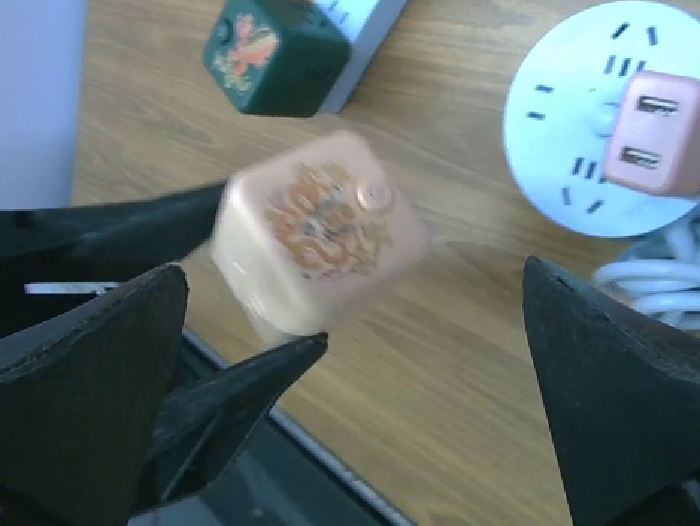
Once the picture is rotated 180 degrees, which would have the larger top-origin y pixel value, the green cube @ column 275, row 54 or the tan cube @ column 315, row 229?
the green cube

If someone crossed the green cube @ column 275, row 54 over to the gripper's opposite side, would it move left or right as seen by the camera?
right

